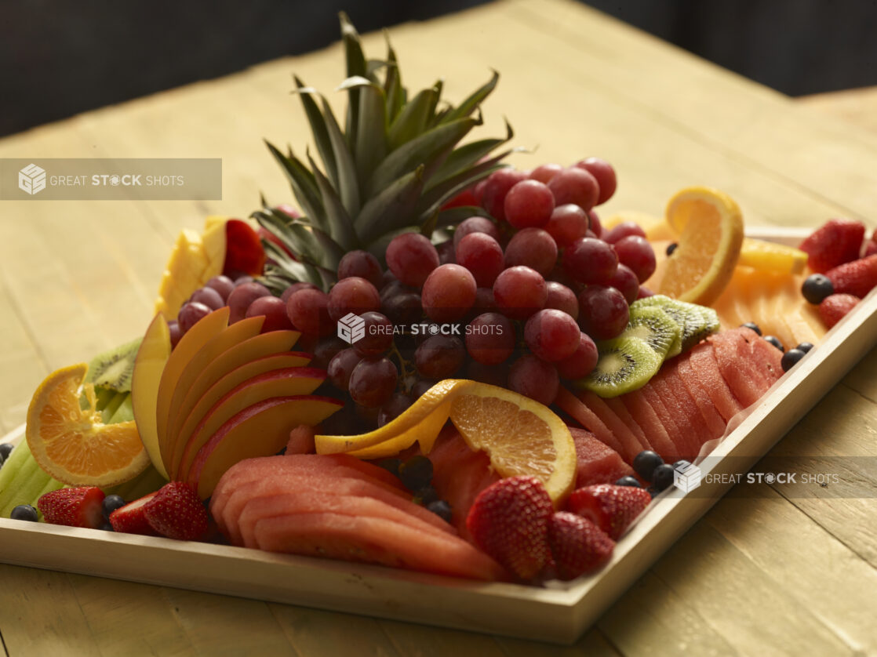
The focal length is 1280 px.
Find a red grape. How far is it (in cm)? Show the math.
Pixel: (551, 335)
Endpoints: (526, 325), (578, 344)
Size in pixels = sqrt((578 - 526)**2 + (344 - 325)**2) = 55 px
Physical size ~ 2.6 cm
Depth = focal length * physical size / size in pixels = 1280 * 2.6 / 55 = 60.5 cm
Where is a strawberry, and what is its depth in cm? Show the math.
Pixel: (513, 524)
Endpoints: (504, 479), (525, 579)
Size in pixels = sqrt((525 - 504)**2 + (579 - 479)**2) = 102 px
Physical size ~ 4.3 cm
Depth = focal length * physical size / size in pixels = 1280 * 4.3 / 102 = 54.0 cm
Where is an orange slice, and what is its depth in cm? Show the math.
Pixel: (481, 430)
Endpoints: (318, 435), (573, 444)
Size in pixels = sqrt((573 - 318)**2 + (444 - 435)**2) = 255 px
Physical size ~ 11.7 cm
Depth = focal length * physical size / size in pixels = 1280 * 11.7 / 255 = 58.7 cm
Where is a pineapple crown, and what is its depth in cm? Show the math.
Pixel: (376, 167)
Endpoints: (265, 275), (496, 73)
Size in pixels = sqrt((496 - 265)**2 + (275 - 73)**2) = 307 px
Physical size ~ 15.5 cm
Depth = focal length * physical size / size in pixels = 1280 * 15.5 / 307 = 64.6 cm
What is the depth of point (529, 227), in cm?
63.5
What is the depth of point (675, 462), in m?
0.60
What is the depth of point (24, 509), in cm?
61.0
